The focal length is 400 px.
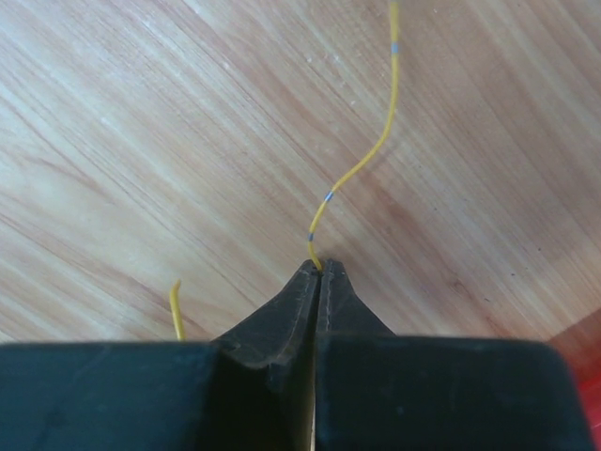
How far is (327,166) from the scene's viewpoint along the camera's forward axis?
136mm

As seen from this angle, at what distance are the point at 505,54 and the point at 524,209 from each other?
5.2 centimetres

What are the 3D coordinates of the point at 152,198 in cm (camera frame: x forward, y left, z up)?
(14.7, 5.2, 0.9)

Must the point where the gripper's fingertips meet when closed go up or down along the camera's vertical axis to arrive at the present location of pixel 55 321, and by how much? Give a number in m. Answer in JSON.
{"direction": "down", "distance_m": 0.022}

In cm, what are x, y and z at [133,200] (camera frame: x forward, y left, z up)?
(14.8, 5.9, 0.9)

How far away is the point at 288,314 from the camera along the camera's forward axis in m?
0.094

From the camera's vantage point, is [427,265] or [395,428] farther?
[427,265]

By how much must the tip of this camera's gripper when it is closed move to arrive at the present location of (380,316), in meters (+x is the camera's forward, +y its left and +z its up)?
(0.008, -0.025, -0.019)

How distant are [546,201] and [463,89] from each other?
5.0cm

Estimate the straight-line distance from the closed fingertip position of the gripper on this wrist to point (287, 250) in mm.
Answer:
14

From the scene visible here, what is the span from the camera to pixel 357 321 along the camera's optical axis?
8.8 centimetres

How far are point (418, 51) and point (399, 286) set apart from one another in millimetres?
83

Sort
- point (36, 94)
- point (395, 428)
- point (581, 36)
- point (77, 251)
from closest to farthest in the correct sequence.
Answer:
point (395, 428) < point (581, 36) < point (36, 94) < point (77, 251)

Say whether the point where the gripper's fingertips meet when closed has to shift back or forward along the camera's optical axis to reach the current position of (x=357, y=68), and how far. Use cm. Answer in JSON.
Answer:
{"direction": "back", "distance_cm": 2.7}

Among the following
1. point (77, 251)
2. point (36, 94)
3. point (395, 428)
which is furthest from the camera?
point (77, 251)

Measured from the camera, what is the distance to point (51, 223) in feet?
0.509

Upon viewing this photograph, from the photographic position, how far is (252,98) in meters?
0.130

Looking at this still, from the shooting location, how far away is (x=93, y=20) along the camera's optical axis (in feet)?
0.411

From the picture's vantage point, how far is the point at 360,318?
0.296ft

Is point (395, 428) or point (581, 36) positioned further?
point (581, 36)

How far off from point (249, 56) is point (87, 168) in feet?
0.226

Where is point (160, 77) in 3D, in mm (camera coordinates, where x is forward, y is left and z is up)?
(130, 44, 47)

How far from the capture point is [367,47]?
0.393 ft

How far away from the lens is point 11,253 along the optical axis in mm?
162

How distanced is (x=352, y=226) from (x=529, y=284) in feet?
0.234

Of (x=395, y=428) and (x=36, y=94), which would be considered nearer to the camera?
(x=395, y=428)

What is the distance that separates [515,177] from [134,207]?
133mm
